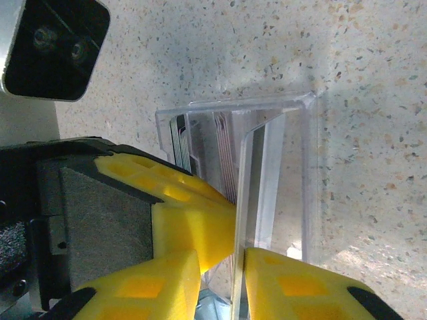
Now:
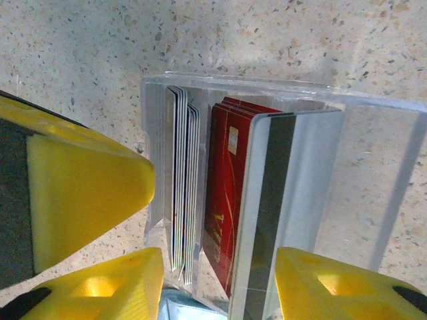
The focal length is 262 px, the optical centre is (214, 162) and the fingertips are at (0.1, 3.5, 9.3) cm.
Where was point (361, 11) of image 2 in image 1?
[323, 21]
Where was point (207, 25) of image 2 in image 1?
[211, 61]
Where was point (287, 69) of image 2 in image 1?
[273, 83]
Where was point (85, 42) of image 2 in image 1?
[140, 91]
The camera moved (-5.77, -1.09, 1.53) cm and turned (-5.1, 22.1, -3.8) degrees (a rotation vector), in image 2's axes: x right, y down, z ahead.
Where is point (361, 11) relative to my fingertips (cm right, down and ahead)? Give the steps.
Same point in image 1: (323, 21)
Lens distortion: small
With the camera's turn undone = (323, 21) rotated by (5.1, -22.1, 3.8) degrees = (228, 7)
Shift in x = 228 - 361 = -133 px
Pixels from centre = 228 - 214 = 14 px
Depth = (focal length * move right - pixels from centre * move ahead) / shift = (262 * (-5.77) - 14 * 1.53) / (-133) = (-1511.74 - 21.42) / (-133) = -1533.16 / (-133) = 11.5 cm
Right of the camera: about 6.6 cm
Down from the camera: about -6.7 cm
From the fingertips = (right, down, depth) - fingertips = (6.6, -6.7, 11.5) - (0.1, 3.5, 9.3) = (6.5, -10.2, 2.2) cm
Is that point where the fingertips would close? no
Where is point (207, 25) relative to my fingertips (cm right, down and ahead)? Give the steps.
Same point in image 1: (211, 61)
Lens distortion: small
With the camera's turn undone = (211, 61) rotated by (5.1, -22.1, 3.8) degrees = (110, 20)
Shift in x = 110 - 207 = -97 px
Pixels from centre = 110 - 214 = -104 px
Depth = (focal length * move right - pixels from centre * move ahead) / shift = (262 * (-5.77) - (-104) * 1.53) / (-97) = (-1511.74 - (-159.12)) / (-97) = -1352.62 / (-97) = 13.9 cm
Right of the camera = (x - centre x) * depth / focal length = (207 - 214) * 13.9 / 262 = -0.4 cm
Down from the camera = (y - centre y) * depth / focal length = (25 - 162) * 13.9 / 262 = -7.3 cm
From the fingertips = (right, down, depth) - fingertips = (-0.4, -7.3, 13.9) - (0.1, 3.5, 9.3) = (-0.5, -10.8, 4.6) cm
Is that point where the fingertips would close? no
